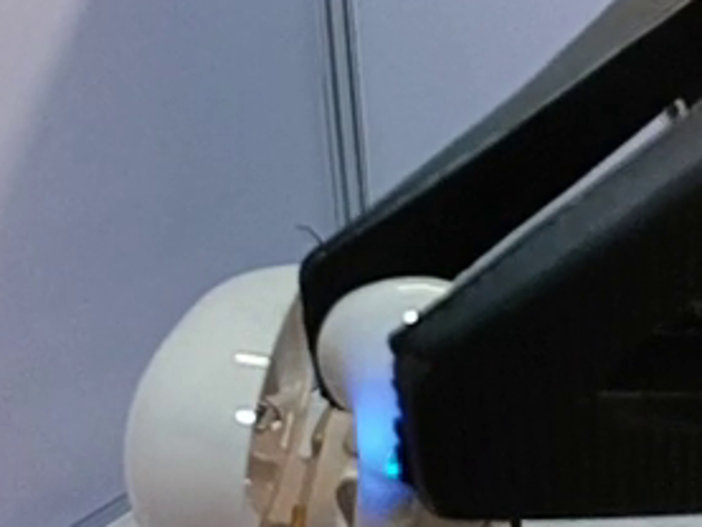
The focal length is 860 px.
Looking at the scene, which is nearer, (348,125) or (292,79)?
(292,79)

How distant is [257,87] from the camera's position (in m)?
0.909

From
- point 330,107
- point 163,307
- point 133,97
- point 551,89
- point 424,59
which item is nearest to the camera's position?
point 551,89

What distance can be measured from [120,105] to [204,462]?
0.724 meters

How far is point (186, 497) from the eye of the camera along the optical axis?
80mm

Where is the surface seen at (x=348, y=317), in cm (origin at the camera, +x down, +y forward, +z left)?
(0.5, 7.9, 0.0)

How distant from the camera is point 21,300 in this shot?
694mm

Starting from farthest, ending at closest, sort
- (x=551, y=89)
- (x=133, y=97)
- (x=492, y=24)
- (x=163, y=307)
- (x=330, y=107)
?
(x=330, y=107) → (x=492, y=24) → (x=163, y=307) → (x=133, y=97) → (x=551, y=89)

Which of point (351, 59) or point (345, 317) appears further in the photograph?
point (351, 59)

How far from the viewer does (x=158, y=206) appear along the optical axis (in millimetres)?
813

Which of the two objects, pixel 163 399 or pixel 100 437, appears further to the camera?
pixel 100 437

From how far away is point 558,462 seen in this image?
6.5 cm

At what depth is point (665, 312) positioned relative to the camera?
6.2cm

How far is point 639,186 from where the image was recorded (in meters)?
0.063

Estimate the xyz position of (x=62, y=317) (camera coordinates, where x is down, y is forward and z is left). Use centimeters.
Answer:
(5.0, 73.1, 25.4)

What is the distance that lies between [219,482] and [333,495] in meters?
0.011

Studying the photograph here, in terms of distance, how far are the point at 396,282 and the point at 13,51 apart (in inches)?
26.13

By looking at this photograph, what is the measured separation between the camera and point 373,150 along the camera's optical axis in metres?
1.029

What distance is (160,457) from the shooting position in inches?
3.19

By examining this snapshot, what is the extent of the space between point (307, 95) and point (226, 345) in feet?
3.021

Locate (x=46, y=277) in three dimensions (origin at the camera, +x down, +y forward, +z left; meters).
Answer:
(0.015, 0.715, 0.262)

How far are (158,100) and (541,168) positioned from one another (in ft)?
2.468
